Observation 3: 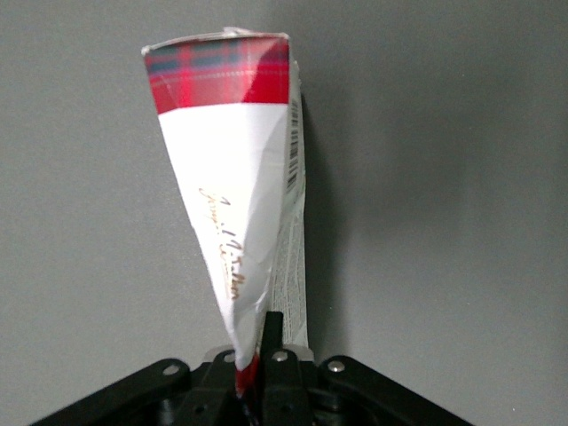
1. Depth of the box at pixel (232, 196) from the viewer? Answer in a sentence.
It's roughly 9.6cm from the lens.
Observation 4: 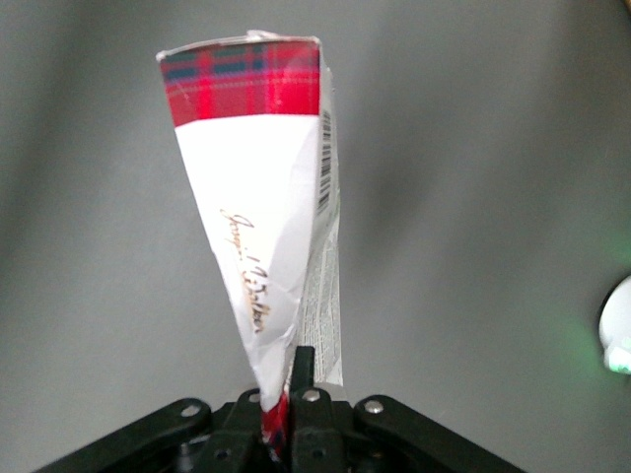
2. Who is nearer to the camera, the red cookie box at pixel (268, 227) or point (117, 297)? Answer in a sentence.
The red cookie box at pixel (268, 227) is nearer.
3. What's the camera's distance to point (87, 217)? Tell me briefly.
Somewhere near 48.1cm.
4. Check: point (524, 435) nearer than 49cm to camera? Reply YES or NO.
NO.
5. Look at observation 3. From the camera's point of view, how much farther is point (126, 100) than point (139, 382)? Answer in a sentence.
I'd say 9.1cm.
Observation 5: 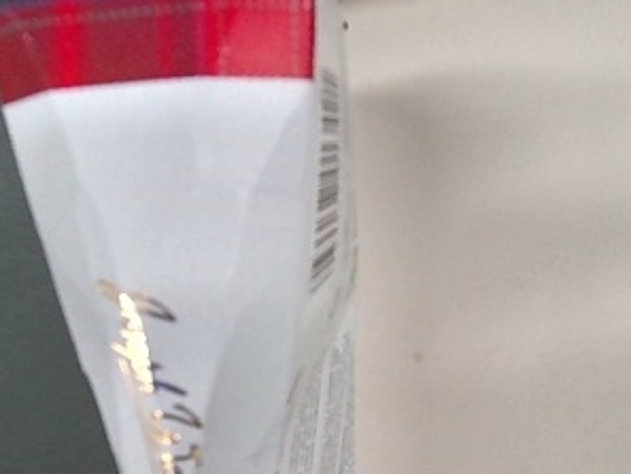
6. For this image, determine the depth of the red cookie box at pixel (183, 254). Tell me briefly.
About 9.9cm from the camera.
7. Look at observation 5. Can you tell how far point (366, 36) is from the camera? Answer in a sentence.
I'd say 28.7cm.
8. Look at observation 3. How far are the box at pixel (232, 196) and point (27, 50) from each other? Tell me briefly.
roughly 18.1cm
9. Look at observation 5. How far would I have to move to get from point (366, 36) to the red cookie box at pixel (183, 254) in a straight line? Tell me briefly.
Around 20.2cm, point to point.
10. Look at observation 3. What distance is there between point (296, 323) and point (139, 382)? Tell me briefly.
roughly 9.8cm
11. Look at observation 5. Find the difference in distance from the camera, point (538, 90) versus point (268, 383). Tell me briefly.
18.6cm behind.
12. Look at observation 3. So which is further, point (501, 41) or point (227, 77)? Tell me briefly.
point (501, 41)
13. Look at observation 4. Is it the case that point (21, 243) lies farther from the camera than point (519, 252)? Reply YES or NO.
NO.
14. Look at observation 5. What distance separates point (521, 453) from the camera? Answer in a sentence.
Its depth is about 29.6cm.
